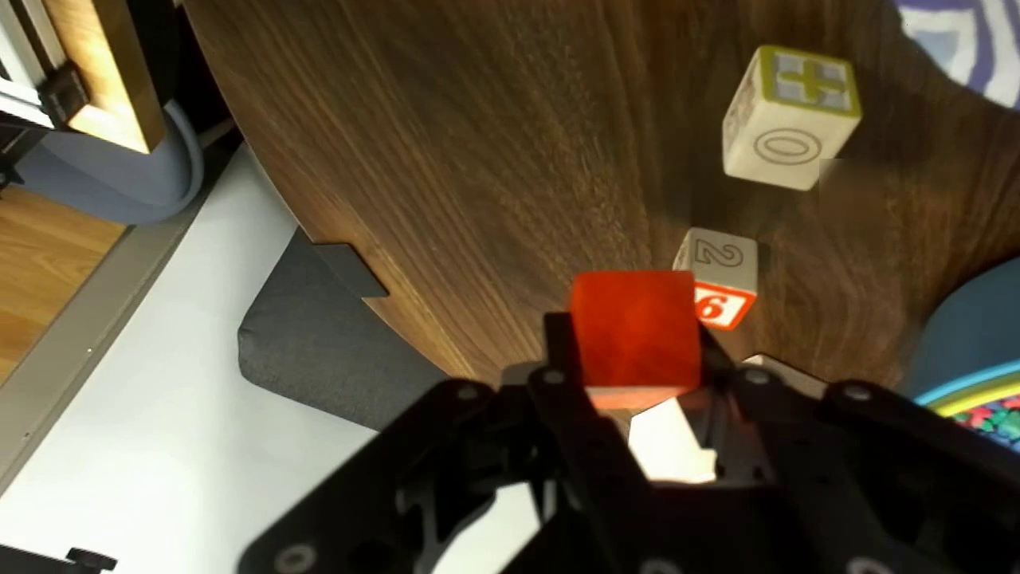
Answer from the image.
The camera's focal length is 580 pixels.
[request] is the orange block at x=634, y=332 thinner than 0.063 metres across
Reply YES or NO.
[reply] YES
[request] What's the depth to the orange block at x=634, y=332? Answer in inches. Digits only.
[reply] 5.9
